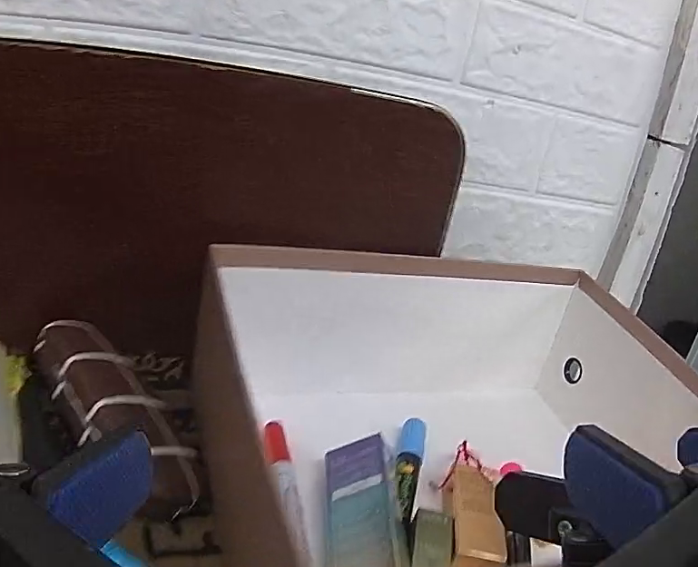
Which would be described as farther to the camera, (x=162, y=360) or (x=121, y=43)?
(x=162, y=360)

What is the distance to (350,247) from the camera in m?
0.47

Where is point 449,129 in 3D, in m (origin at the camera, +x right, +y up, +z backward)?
(0.068, 0.105, -0.447)

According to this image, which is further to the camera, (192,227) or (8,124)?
(192,227)

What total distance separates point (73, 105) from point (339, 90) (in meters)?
0.17

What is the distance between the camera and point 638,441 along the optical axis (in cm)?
45.2

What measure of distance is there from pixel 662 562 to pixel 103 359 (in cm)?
37.7

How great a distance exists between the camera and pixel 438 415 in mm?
510

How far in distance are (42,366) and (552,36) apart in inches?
17.39

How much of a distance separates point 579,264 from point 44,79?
18.61 inches

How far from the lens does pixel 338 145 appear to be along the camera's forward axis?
0.43 metres

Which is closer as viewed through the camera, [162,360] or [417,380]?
[162,360]

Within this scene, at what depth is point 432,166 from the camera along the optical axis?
1.497ft

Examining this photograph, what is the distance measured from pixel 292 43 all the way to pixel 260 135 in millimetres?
76

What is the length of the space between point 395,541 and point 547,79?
366 millimetres

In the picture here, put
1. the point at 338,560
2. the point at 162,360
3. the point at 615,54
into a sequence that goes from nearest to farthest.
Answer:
the point at 338,560 < the point at 162,360 < the point at 615,54

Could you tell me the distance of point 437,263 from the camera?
0.48 m

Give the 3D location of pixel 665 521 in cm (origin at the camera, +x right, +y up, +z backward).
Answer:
(4.2, -3.2, -7.9)

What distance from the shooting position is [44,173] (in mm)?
389

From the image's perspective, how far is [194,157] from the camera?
41.1cm

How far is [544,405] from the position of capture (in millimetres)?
552

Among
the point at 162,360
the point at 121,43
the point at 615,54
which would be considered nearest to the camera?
the point at 121,43

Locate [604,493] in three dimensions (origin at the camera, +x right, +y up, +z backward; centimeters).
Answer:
(4.8, -4.0, -11.7)
